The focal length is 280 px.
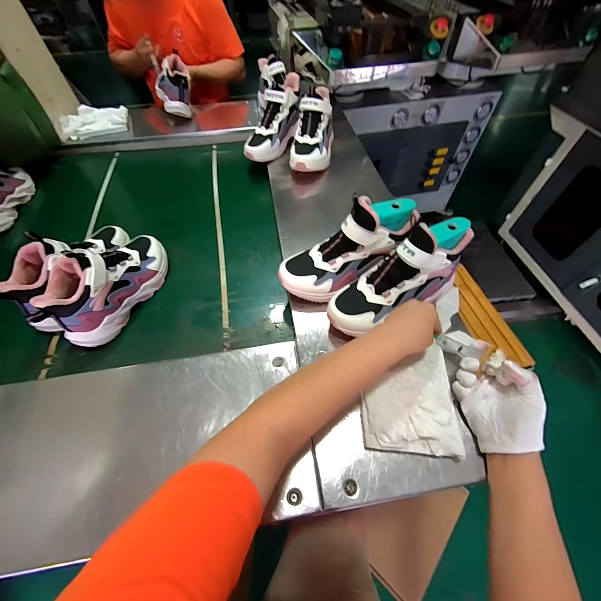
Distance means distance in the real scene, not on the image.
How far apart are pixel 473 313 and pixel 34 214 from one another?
125.8 centimetres

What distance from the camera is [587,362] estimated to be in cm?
124.0

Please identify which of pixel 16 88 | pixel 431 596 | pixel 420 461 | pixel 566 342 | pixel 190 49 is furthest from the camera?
pixel 566 342

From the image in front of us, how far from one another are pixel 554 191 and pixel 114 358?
1.77 meters

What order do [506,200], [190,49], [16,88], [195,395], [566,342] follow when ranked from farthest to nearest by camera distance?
[506,200], [566,342], [190,49], [16,88], [195,395]

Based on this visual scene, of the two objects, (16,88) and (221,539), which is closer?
(221,539)

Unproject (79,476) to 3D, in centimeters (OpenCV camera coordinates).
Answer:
(-51.6, 41.2, 64.3)

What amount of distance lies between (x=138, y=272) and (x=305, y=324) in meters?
0.34

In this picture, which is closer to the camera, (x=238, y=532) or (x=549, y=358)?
(x=238, y=532)

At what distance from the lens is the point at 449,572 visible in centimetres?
81.8

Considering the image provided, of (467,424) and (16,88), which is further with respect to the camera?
(16,88)

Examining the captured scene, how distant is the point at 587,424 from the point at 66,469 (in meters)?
2.05

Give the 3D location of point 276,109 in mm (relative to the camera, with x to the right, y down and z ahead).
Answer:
(-65, -513, 740)

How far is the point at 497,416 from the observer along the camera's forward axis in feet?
1.16

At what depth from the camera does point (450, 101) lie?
1213 millimetres

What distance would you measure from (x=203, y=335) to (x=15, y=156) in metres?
0.75

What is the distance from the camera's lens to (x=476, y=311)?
0.81 m

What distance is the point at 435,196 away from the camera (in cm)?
160.5

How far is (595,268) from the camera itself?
1127mm

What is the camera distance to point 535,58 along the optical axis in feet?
3.33

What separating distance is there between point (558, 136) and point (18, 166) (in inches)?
77.47

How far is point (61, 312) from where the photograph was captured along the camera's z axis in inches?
17.04

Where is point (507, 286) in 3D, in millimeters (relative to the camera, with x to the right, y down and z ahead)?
(1073, -72, 1428)
